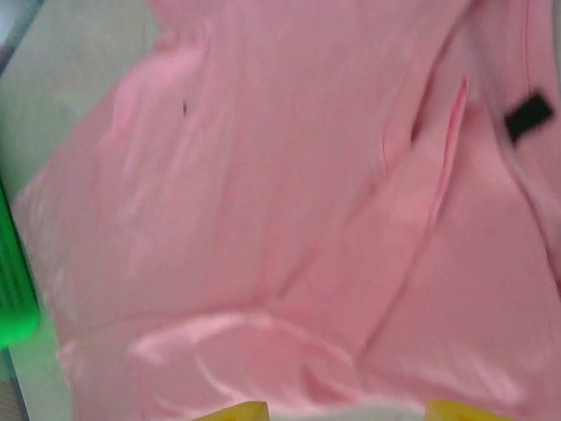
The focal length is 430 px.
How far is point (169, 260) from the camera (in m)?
0.379
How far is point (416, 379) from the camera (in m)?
0.256
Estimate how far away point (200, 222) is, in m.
0.348
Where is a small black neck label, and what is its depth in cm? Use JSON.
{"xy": [528, 114], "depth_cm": 20.0}
